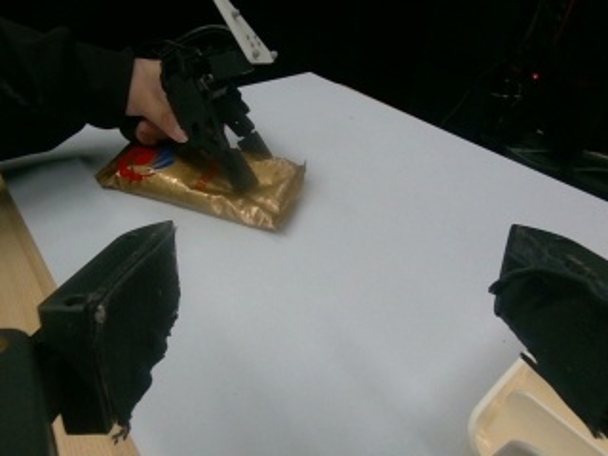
<question>At what distance from the camera does pixel (94,147) appear?</question>
<answer>Maybe 47.0 cm.</answer>
<question>Quick one: depth of the tray at (504,420)?</question>
<answer>19.8 cm from the camera.</answer>
<question>What distance separates the bag at (268,200) from the camera?</question>
<answer>Depth: 36.7 cm.</answer>
<question>Is distance camera to pixel (63,192) smaller than 85 cm? Reply YES or NO.</question>
<answer>YES</answer>
<question>At what distance from the camera does pixel (221,282) appear?</question>
<answer>Around 31.7 cm.</answer>
<question>camera to pixel (551,50) distance pls</question>
<answer>It's roughly 178.4 cm from the lens.</answer>
<question>How much distance lies between the bag at (268,200) and the tray at (504,420), point to point?</question>
<answer>It's about 24.1 cm.</answer>
<question>Work out how far pixel (94,147) is from pixel (565,33).</question>
<answer>They're about 200.7 cm apart.</answer>
